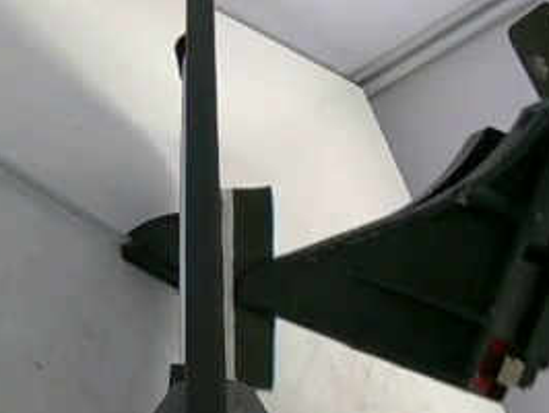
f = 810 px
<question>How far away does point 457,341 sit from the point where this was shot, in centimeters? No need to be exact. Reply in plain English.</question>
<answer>Point 457,341 lies at roughly 27 centimeters from the camera.</answer>
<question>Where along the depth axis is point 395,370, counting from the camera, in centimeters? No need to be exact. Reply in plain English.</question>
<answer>The z-distance from the camera to point 395,370 is 59 centimeters.</answer>
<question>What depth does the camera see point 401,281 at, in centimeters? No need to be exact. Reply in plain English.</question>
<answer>The estimated depth of point 401,281 from the camera is 27 centimeters.</answer>
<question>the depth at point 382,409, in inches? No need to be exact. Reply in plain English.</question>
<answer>Point 382,409 lies at roughly 21 inches from the camera.</answer>
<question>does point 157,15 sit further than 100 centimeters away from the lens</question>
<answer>No.</answer>
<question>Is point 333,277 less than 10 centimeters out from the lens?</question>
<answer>No.</answer>
